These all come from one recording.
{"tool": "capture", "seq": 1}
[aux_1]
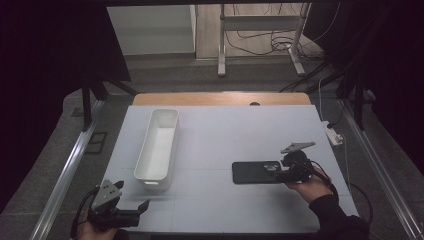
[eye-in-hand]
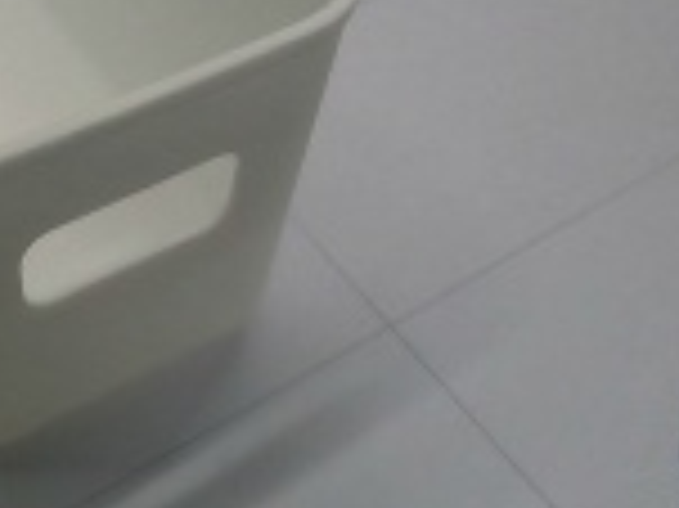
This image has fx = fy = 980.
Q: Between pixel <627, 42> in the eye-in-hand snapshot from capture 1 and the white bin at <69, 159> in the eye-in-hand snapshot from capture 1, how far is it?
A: 21.5 cm
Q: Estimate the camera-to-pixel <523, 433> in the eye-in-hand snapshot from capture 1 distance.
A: 22.3 cm
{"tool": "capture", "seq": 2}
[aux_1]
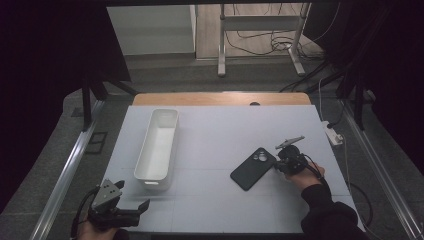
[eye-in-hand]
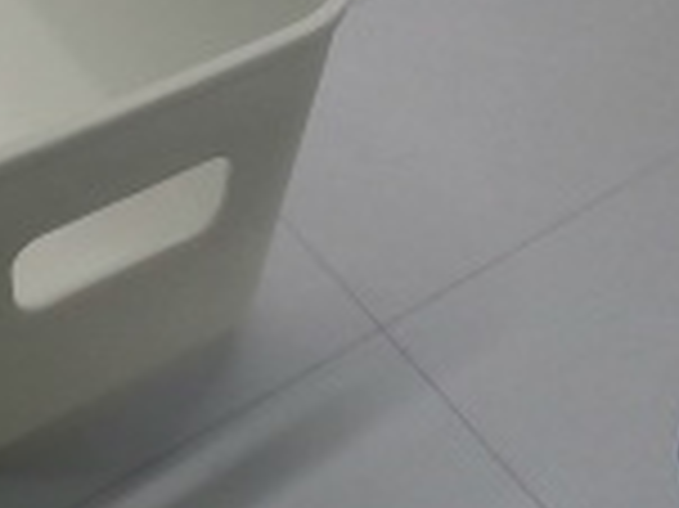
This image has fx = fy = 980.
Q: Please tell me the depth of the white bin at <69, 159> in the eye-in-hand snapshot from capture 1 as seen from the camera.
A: 13.4 cm
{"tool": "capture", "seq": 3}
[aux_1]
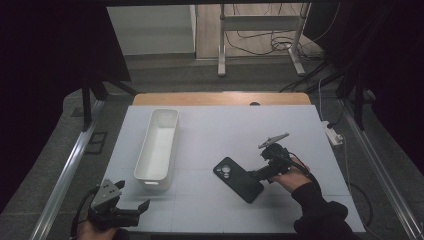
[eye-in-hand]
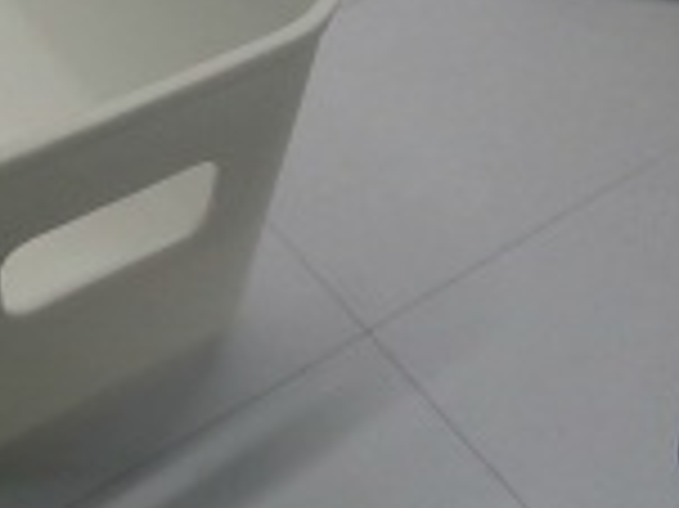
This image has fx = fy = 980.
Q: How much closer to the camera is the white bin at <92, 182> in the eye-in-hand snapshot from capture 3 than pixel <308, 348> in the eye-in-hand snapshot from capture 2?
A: 8.6 cm
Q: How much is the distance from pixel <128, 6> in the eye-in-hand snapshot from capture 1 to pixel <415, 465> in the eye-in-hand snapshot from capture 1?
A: 12.7 cm
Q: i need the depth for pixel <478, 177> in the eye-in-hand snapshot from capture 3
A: 27.1 cm
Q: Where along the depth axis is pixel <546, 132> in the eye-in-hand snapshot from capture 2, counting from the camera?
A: 28.2 cm
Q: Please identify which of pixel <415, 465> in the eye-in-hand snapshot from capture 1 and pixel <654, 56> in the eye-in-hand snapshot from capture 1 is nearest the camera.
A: pixel <415, 465> in the eye-in-hand snapshot from capture 1
